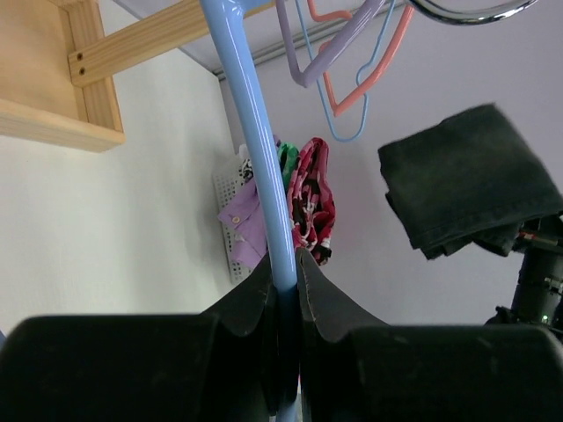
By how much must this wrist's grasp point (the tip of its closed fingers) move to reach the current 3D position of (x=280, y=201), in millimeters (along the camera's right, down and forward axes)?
(-3, -22, -57)

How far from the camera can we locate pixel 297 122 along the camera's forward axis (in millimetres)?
983

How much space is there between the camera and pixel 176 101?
29.84 inches

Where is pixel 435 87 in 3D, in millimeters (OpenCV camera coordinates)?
(376, -313, 860)

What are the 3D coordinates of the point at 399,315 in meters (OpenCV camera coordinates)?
(0.298, 0.271, 0.896)

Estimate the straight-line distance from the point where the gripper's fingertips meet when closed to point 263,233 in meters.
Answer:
0.53

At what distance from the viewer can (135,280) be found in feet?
1.70

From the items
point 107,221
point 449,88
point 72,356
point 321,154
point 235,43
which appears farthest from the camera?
point 449,88

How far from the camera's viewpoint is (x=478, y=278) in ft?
2.74

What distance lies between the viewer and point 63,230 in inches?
16.88

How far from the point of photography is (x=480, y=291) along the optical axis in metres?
0.83

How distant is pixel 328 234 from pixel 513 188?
35.2 cm

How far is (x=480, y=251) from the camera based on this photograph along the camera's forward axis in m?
0.83

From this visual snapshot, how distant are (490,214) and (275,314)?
49.0cm

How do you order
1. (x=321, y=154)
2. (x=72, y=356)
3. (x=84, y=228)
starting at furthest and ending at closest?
(x=321, y=154)
(x=84, y=228)
(x=72, y=356)

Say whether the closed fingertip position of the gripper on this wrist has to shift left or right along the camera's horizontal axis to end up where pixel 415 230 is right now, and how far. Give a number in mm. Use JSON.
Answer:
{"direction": "right", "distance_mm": 194}

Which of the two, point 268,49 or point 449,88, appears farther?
point 268,49

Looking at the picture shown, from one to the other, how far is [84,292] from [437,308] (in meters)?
0.79

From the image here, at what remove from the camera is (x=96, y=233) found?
1.552ft

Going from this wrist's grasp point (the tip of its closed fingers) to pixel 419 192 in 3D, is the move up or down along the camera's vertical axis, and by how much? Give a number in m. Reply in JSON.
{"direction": "up", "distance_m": 0.048}

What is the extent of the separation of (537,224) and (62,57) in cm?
74.7

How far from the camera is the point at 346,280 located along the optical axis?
0.94 metres

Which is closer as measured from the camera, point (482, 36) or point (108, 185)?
point (108, 185)

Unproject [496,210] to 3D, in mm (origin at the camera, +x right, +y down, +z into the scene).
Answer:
(302, -2, 489)

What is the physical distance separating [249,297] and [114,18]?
727mm

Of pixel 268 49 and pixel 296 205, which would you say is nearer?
pixel 296 205

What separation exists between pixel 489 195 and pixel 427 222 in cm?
9.6
